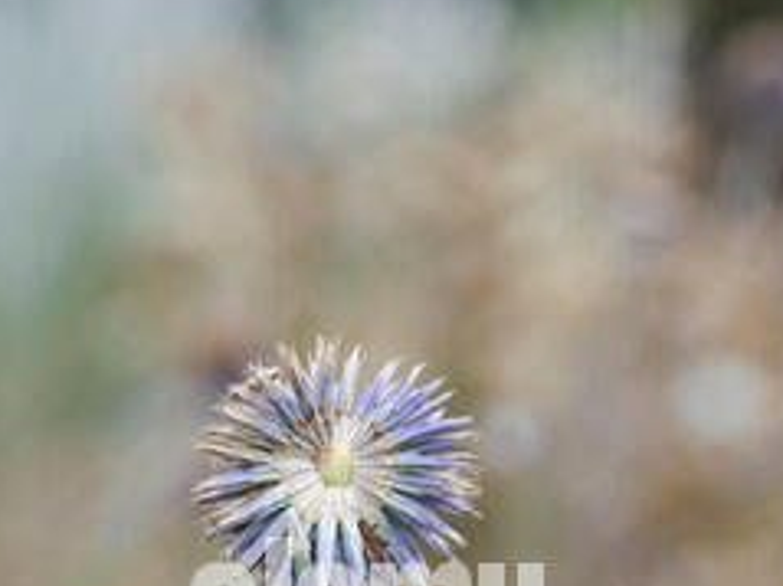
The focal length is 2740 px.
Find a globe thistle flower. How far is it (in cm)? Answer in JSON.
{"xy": [335, 473], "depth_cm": 40.8}
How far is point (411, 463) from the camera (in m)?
0.416
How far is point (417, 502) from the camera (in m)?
0.413
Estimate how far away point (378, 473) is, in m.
0.415
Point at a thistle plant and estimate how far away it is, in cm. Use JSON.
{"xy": [325, 551], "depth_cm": 40.1}
